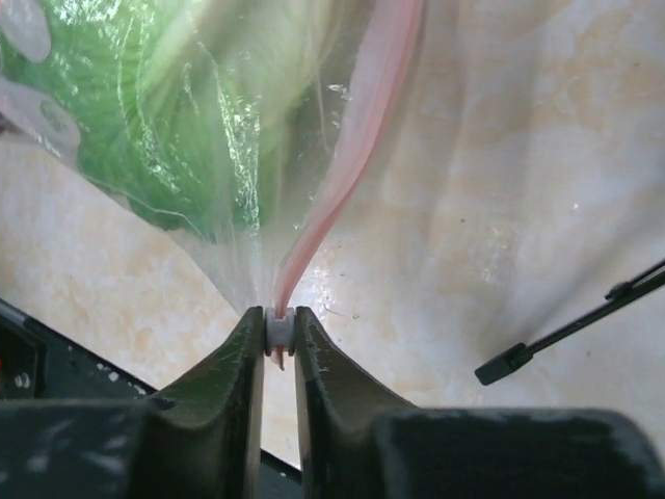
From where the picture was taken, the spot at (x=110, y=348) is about 33.3 centimetres away.
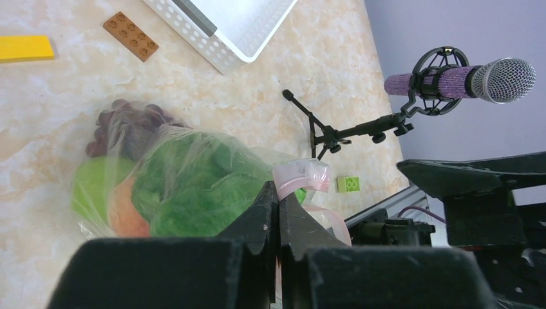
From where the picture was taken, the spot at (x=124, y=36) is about 37.0 centimetres away.
